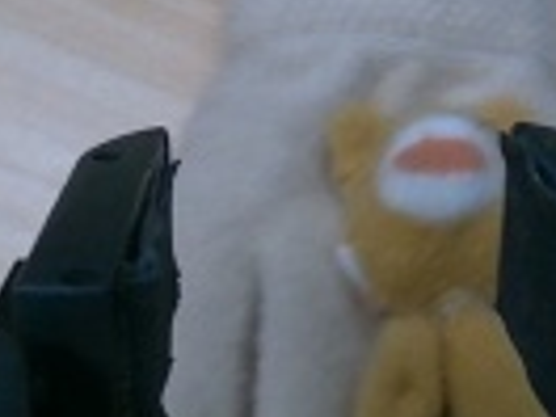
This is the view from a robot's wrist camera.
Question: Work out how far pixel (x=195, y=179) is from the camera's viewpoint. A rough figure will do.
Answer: Roughly 181mm.

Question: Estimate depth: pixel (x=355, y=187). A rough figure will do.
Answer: Roughly 171mm.

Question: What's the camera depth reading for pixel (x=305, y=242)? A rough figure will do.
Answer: Roughly 173mm.

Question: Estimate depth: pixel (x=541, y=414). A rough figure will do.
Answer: Roughly 156mm.

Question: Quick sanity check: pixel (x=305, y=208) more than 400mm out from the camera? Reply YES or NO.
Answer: NO.

